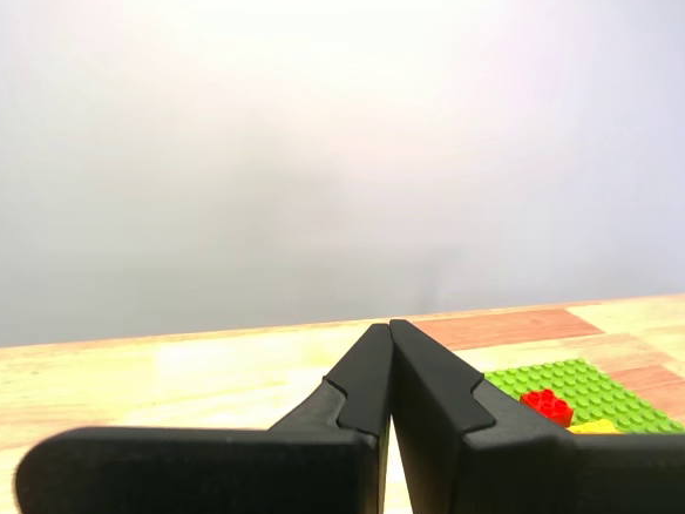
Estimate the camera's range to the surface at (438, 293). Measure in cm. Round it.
The depth is 124 cm.
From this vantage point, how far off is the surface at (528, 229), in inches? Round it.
Maybe 50 in.
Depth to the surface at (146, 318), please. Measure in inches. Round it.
The surface at (146, 318) sits about 39 in away.
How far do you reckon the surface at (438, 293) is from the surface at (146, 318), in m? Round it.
That's roughly 0.72 m.
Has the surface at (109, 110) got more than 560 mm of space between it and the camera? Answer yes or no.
yes
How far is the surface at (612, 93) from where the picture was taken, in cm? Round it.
121 cm, roughly.
